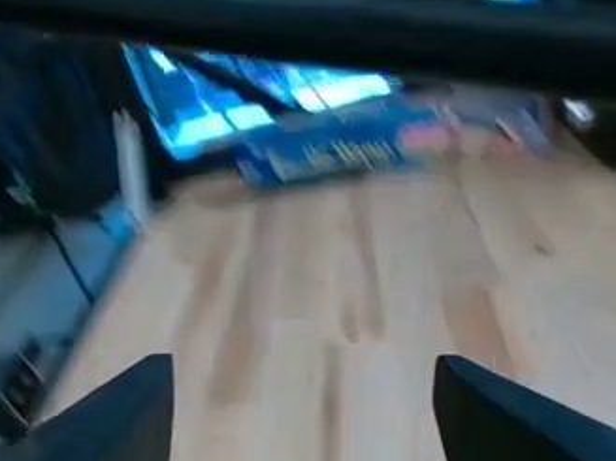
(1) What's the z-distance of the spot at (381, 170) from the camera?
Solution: ~67.9 centimeters
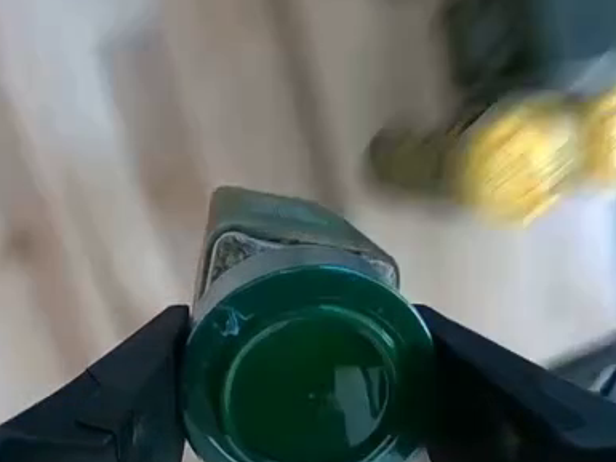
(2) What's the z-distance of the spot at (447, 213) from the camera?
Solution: ~34.7 centimeters
